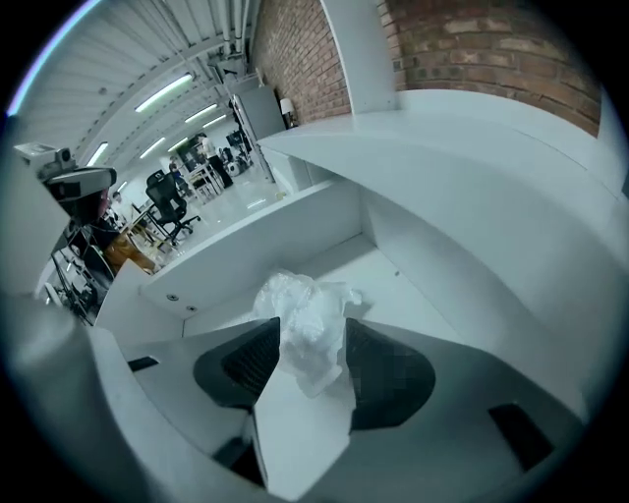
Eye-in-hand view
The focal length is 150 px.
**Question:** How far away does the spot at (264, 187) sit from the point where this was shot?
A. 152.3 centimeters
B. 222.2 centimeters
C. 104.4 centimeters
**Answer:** B.

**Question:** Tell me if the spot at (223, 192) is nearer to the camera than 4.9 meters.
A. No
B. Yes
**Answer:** B.

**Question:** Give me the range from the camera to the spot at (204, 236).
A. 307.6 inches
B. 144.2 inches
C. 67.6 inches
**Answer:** C.

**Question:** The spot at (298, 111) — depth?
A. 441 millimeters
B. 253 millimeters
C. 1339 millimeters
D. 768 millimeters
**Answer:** C.

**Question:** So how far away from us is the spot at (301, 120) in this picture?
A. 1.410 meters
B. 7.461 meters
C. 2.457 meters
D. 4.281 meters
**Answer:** A.

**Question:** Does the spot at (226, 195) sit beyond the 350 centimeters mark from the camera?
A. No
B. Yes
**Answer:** A.

